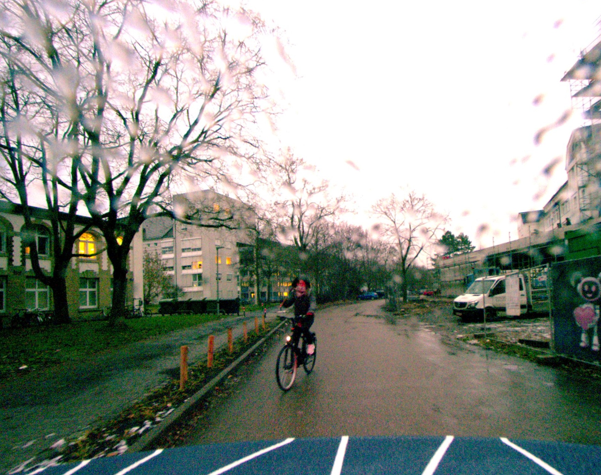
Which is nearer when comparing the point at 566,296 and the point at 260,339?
the point at 566,296

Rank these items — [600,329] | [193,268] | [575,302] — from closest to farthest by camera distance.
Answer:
[600,329] → [575,302] → [193,268]

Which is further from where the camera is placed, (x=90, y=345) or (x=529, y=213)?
(x=529, y=213)

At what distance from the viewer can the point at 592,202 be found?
3099 centimetres

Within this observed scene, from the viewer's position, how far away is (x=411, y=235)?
27982 millimetres

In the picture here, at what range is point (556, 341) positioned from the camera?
511cm

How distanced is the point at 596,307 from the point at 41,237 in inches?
1154

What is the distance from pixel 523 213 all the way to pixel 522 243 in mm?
58470

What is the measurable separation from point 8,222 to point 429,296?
1868 inches

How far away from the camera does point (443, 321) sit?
1542 centimetres

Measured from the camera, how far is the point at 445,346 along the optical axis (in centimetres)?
862

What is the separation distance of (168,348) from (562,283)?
1014 cm

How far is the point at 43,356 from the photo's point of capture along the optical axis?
29.9 feet

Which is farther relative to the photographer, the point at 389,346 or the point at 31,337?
the point at 31,337

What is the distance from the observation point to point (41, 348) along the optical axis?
1063 centimetres

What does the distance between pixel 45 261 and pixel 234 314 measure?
1264 centimetres

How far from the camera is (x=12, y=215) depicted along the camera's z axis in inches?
891

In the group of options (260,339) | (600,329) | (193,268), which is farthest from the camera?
(193,268)

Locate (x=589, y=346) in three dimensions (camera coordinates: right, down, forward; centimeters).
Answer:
(481, 177, 429)

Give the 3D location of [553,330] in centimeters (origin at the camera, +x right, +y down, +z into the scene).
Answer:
(497, 177, 522)

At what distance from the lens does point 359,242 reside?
37558 mm

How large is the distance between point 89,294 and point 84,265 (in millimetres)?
2172

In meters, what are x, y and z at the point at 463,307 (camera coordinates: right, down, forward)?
(8.18, 3.41, 14.08)
